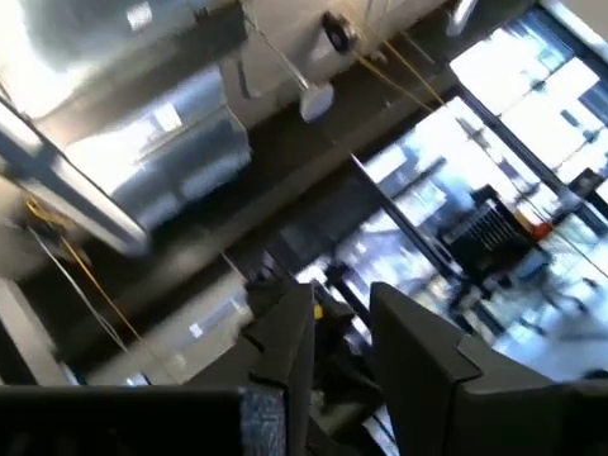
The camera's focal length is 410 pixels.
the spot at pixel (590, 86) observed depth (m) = 3.8
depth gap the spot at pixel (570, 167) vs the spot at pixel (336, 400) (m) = 3.1
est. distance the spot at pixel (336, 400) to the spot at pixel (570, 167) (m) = 4.0
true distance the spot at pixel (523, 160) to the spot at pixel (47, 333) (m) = 4.3
